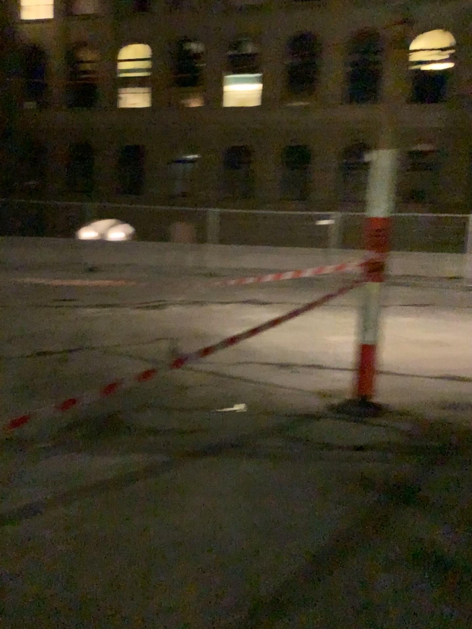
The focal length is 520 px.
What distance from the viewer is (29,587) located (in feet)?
6.59

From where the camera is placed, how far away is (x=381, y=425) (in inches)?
147

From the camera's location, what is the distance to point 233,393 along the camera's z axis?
14.3 feet

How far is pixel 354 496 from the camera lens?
8.94 feet

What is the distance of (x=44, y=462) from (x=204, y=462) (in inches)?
37.0

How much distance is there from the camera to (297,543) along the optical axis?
2.31m

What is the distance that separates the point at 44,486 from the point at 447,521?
81.0 inches

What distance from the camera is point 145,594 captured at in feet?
6.50

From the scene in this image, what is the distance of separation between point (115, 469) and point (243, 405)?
4.35 ft

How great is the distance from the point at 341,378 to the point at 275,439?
156 cm

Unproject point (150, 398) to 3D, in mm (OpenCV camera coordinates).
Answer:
(-684, 728, 4211)

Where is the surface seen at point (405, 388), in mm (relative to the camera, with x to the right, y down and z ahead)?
(1503, 711, 4613)

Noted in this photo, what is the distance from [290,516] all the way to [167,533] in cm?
59

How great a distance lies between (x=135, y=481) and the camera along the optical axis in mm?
2855

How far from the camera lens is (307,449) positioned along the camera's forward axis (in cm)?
330

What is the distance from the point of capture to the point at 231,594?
1.98m

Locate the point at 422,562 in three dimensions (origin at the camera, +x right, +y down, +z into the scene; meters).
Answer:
(0.79, 1.07, 2.19)
